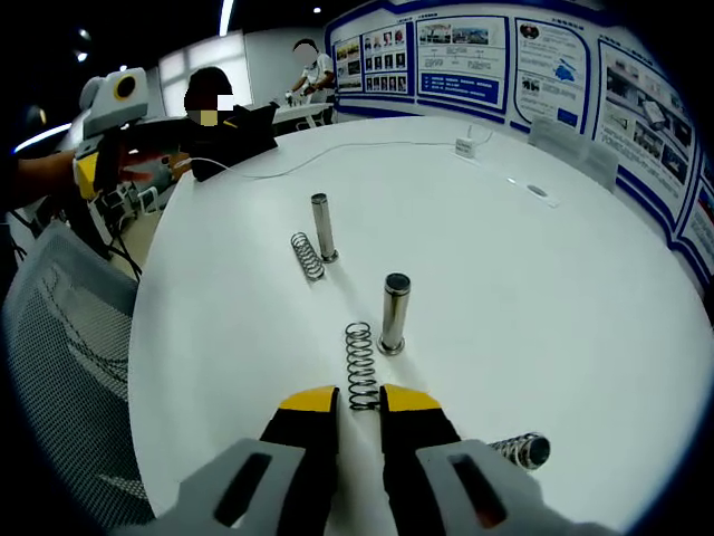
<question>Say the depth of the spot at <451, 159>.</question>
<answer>~38.8 centimeters</answer>
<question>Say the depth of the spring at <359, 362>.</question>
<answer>~13.4 centimeters</answer>
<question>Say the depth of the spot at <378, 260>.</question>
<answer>~19.6 centimeters</answer>
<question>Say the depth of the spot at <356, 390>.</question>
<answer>~12.2 centimeters</answer>
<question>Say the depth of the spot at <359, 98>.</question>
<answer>~304.9 centimeters</answer>
